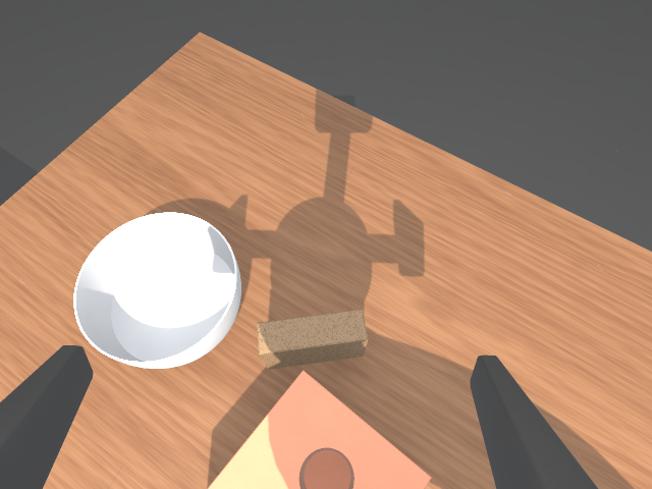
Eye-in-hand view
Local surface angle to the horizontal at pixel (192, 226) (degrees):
86 deg
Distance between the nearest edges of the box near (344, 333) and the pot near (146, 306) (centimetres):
2 cm
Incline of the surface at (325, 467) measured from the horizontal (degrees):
0 deg
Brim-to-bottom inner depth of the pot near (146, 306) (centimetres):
4 cm
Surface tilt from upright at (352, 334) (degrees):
89 deg
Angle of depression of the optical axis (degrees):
64 deg
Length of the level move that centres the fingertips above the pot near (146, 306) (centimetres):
12 cm
